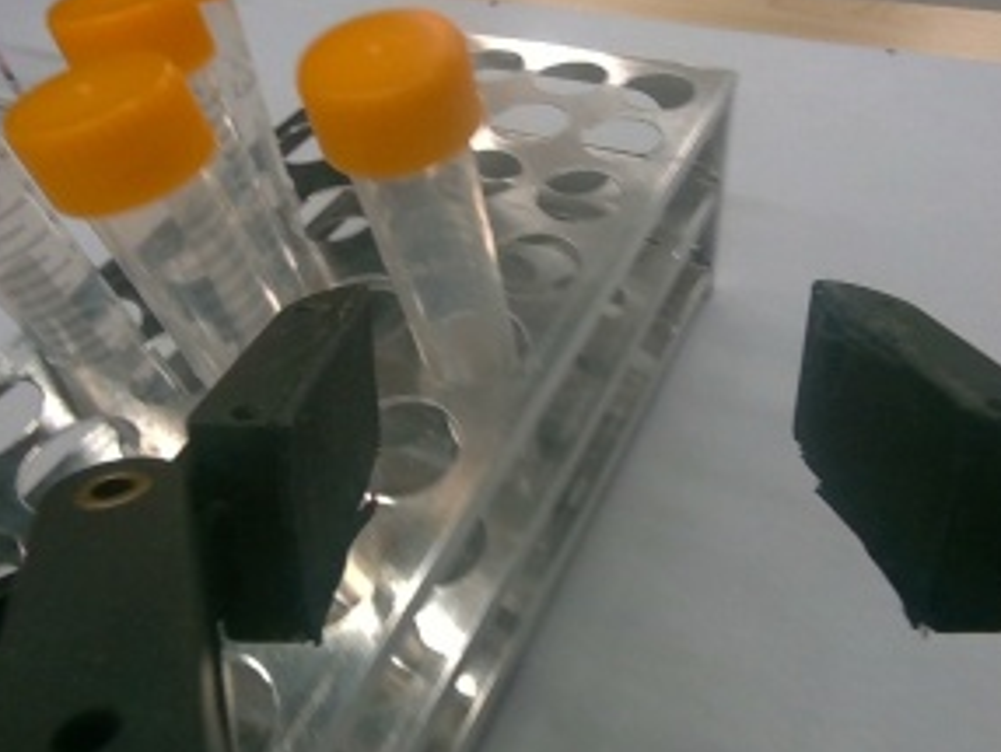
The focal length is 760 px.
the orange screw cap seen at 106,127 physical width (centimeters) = 2.0
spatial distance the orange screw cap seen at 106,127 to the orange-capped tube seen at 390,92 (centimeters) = 3.2
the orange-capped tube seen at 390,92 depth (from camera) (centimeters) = 8.8
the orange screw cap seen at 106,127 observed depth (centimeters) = 8.5
